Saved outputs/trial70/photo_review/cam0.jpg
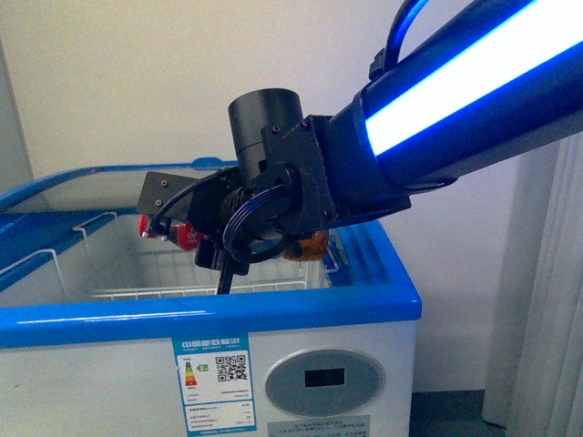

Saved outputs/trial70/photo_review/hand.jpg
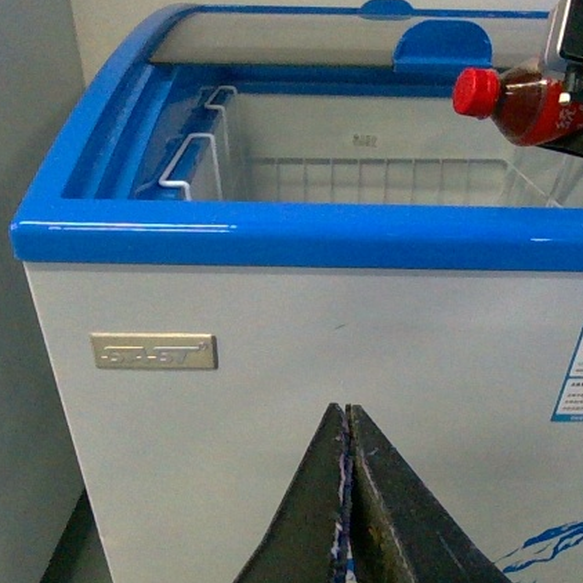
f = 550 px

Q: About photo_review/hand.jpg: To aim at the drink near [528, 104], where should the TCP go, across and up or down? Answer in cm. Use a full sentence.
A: The gripper is lined up with the drink near [528, 104] once it moves 12.3 centimeters to the right and 1.6 centimeters up.
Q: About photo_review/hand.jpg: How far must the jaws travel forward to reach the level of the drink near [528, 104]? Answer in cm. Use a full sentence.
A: The forward offset of the drink near [528, 104] from the gripper's fingertips along the gripper's axis is 24.3 centimeters.
